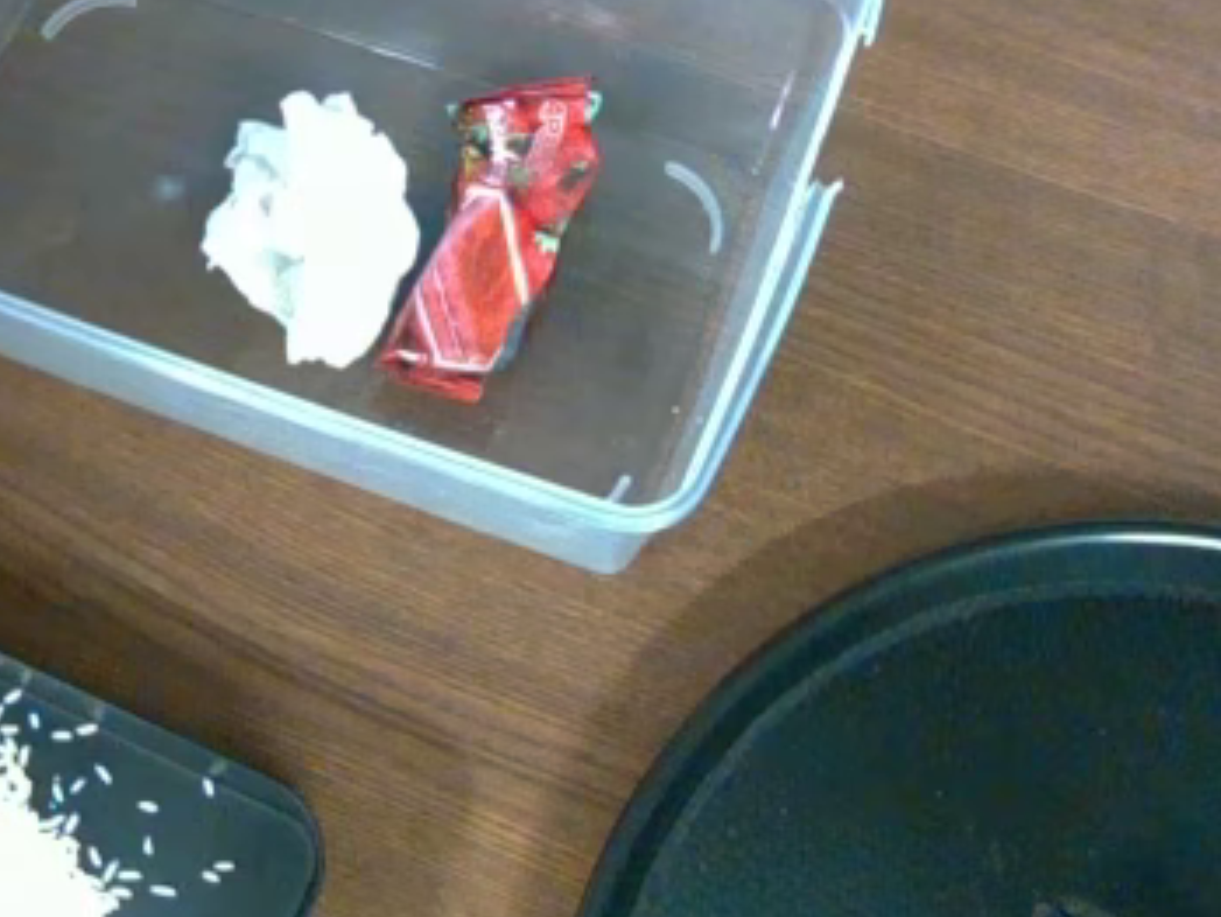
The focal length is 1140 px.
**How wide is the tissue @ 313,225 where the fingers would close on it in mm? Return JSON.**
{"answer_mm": 68}

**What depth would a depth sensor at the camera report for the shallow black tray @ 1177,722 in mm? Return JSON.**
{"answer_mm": 352}

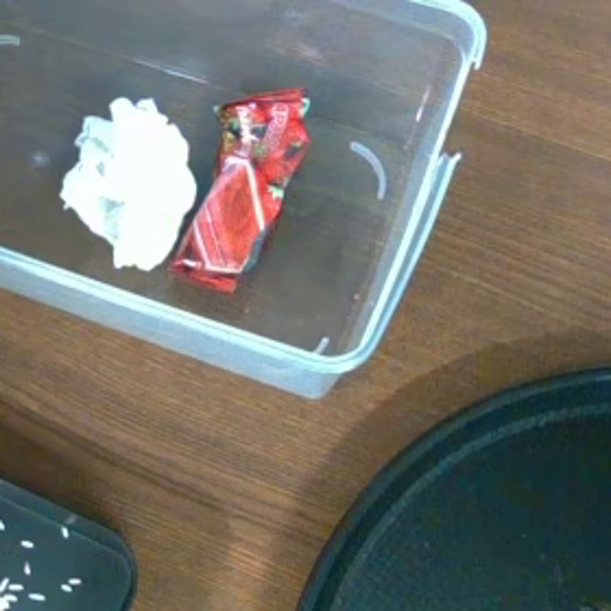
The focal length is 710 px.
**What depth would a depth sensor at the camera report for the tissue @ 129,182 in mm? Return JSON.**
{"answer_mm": 368}

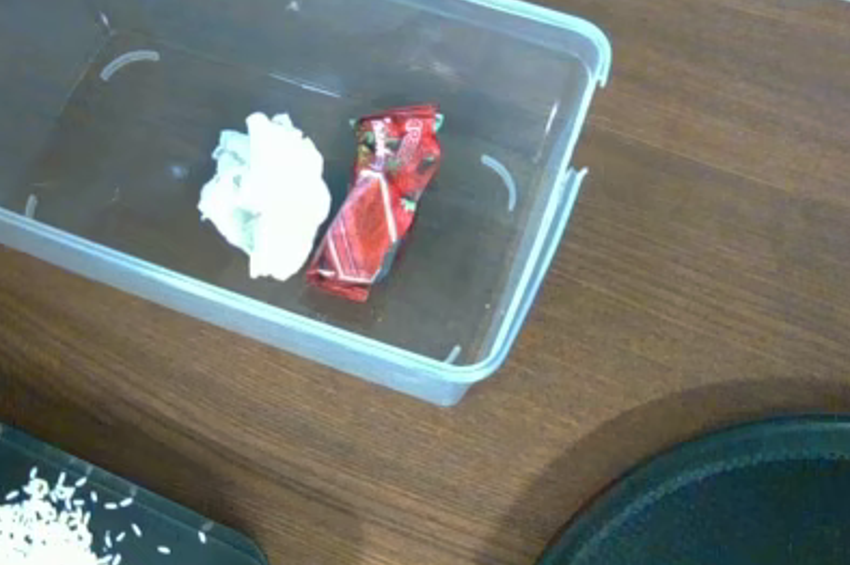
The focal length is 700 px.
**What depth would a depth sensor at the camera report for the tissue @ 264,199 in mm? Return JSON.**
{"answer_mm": 373}

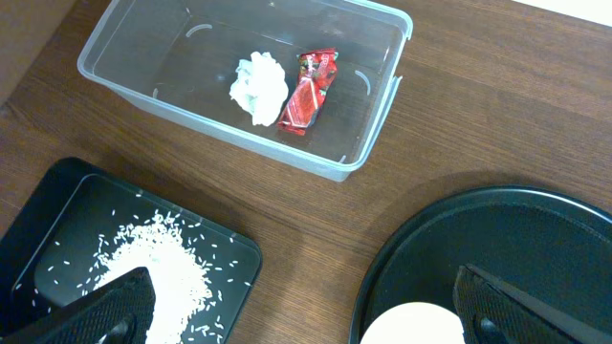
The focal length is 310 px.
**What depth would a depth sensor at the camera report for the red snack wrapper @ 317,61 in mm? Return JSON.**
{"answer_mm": 394}

